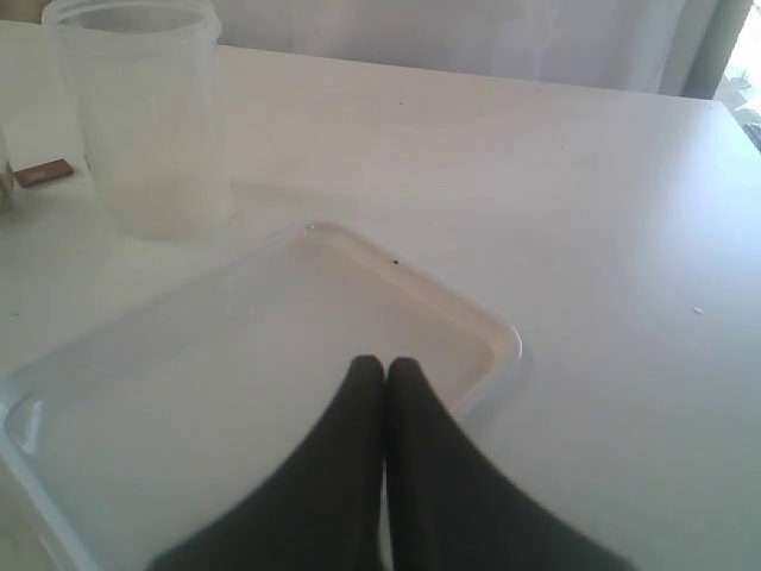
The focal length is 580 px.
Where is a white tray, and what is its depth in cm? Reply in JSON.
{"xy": [140, 428], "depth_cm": 26.6}
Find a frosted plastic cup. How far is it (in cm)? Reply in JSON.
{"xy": [138, 60], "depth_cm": 30.1}
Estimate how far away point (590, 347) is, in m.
0.324
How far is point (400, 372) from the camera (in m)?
0.117
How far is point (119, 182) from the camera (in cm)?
35.0
